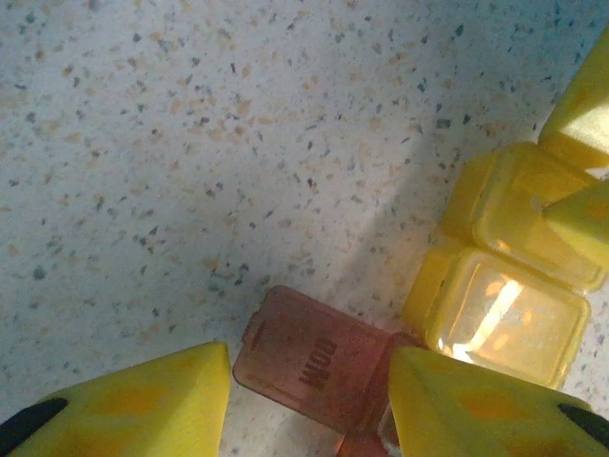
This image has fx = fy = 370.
<question>Work out how much the end effector should move sideways and vertically to point at the yellow container at (481,309). (in millimetres)</question>
<answer>43 mm right, 12 mm up.</answer>
<question>How far must you still advance to be level with the yellow container at (481,309)? (in millimetres)</question>
<answer>7 mm.</answer>
